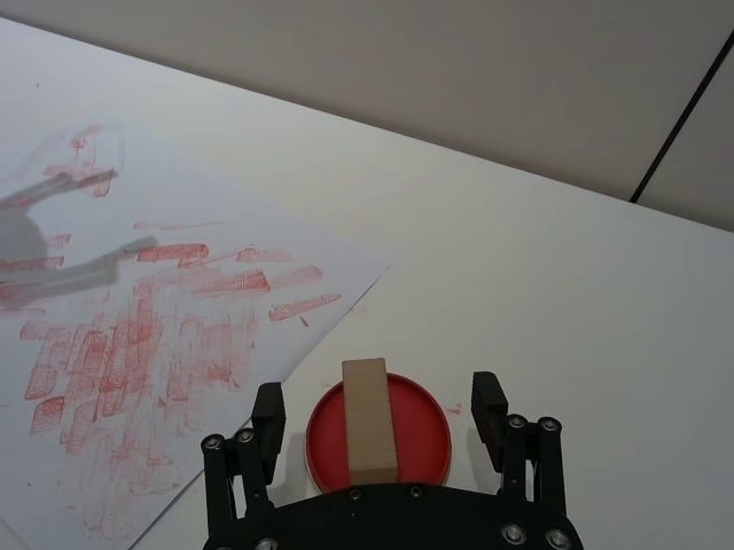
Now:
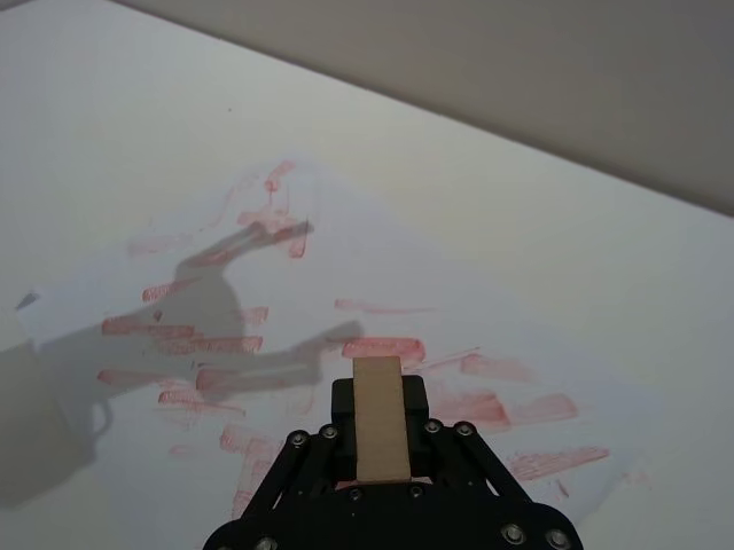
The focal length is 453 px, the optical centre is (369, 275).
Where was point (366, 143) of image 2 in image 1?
[169, 108]
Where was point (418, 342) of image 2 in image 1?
[203, 245]
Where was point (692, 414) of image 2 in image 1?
[403, 266]
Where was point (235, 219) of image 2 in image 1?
[41, 171]
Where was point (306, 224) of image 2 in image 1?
[111, 171]
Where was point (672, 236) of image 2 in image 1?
[406, 158]
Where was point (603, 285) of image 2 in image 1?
[352, 194]
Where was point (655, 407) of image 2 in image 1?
[379, 265]
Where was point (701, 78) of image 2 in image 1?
[411, 43]
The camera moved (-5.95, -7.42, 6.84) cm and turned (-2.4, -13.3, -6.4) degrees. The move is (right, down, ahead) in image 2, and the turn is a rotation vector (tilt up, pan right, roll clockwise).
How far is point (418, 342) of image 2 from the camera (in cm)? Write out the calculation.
Same point in image 1: (203, 245)
Lens distortion: small
Without the rotation = (203, 245) rotated by (2.4, 13.3, 6.4) degrees = (319, 216)
Shift in y = 216 - 342 = -126 px
Pixels from centre = 216 - 275 = -59 px
Depth = (focal length * move down - pixels from centre * move ahead) / shift = (453 * (-7.42) - (-59) * 6.84) / (-126) = (-3361.26 - (-403.56)) / (-126) = -2957.7 / (-126) = 23.5 cm
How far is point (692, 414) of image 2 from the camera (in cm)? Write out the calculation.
Same point in image 1: (403, 266)
Lens distortion: small
Without the rotation = (403, 266) rotated by (2.4, 13.3, 6.4) degrees = (515, 256)
Shift in x = 515 - 692 = -177 px
Pixels from centre = 515 - 369 = 146 px
Depth = (focal length * move right - pixels from centre * move ahead) / shift = (453 * (-5.95) - 146 * 6.84) / (-177) = (-2695.35 - 998.64) / (-177) = -3693.99 / (-177) = 20.9 cm
